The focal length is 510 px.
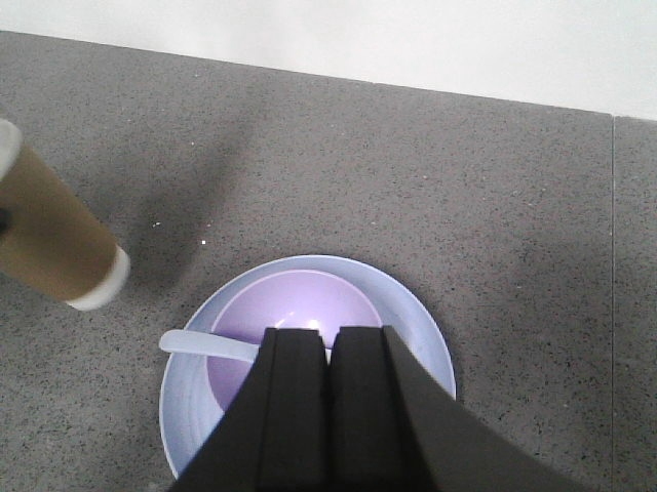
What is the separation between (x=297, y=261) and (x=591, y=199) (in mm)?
297

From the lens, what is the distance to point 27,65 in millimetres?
717

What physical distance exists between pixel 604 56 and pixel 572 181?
0.13 meters

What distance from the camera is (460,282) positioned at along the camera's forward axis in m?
0.46

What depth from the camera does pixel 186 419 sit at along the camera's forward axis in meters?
0.39

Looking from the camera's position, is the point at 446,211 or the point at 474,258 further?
the point at 446,211

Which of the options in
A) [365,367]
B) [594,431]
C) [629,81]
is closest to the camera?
[365,367]

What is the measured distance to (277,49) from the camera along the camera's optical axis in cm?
64.6

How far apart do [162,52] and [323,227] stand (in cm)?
39.0

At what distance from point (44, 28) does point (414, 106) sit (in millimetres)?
558

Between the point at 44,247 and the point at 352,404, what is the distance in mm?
271

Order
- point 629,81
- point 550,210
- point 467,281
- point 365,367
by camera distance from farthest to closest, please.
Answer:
point 629,81
point 550,210
point 467,281
point 365,367

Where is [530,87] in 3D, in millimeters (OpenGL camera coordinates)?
(224, 161, -578)

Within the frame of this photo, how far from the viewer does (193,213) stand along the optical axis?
529mm

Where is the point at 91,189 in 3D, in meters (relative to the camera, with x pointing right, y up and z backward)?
(-0.262, 0.045, -0.562)

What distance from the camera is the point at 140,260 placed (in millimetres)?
498

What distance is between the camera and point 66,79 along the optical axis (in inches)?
27.07

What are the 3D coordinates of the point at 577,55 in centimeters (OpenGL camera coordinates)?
(25.5, 18.1, -53.2)

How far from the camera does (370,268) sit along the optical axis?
437 mm

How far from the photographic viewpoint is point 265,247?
19.53 inches

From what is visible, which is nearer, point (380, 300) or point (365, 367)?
point (365, 367)

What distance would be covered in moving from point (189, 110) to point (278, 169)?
160 millimetres

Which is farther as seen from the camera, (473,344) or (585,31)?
(585,31)
